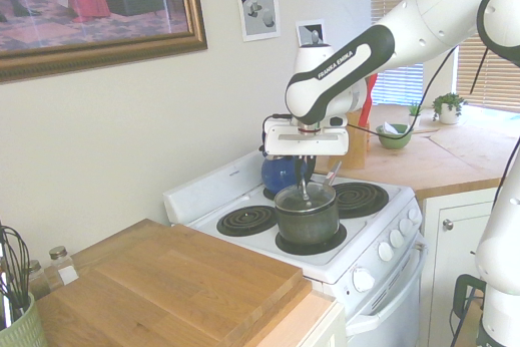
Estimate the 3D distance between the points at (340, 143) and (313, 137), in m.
0.067
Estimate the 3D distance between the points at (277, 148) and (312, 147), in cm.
8.3
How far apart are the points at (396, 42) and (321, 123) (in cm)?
30.5
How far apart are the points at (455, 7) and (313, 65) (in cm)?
33.0
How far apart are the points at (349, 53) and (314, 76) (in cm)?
8.3
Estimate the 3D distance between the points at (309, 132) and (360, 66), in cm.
28.1
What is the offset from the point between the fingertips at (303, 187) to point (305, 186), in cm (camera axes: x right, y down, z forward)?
0.5, -0.3, -1.3
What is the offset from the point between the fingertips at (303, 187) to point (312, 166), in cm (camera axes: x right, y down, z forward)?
2.2, -4.9, -3.8
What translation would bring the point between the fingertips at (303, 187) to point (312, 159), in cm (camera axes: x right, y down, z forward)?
2.2, -6.6, -4.8
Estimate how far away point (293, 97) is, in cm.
75.8
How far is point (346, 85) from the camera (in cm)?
69.3
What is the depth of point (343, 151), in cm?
96.9
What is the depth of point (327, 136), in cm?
94.8
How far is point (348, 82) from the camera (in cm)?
68.7
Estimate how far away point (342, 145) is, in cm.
96.1
